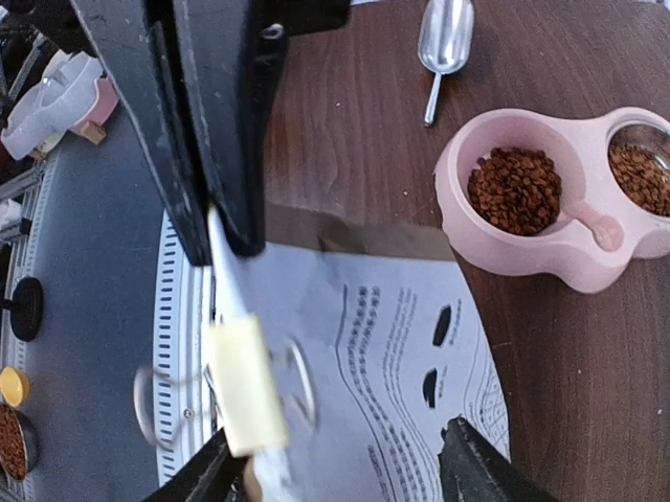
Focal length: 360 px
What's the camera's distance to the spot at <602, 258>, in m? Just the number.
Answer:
0.239
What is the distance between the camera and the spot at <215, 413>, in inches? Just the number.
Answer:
13.0
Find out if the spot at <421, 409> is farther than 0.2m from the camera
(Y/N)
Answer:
N
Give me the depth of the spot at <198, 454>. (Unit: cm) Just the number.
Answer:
7.0
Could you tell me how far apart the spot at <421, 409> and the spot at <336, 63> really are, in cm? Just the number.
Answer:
42.5
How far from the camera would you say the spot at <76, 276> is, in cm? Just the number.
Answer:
42.5
